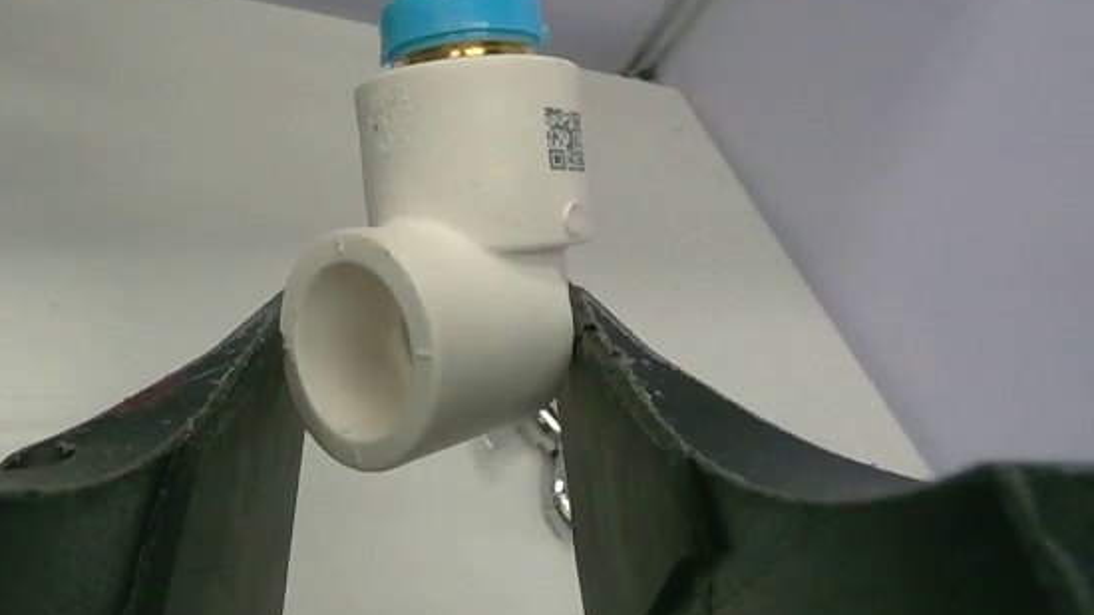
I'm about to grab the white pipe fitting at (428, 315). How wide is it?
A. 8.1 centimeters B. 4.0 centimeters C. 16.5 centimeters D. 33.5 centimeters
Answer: B.
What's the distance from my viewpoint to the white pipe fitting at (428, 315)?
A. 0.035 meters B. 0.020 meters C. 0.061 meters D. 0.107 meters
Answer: D.
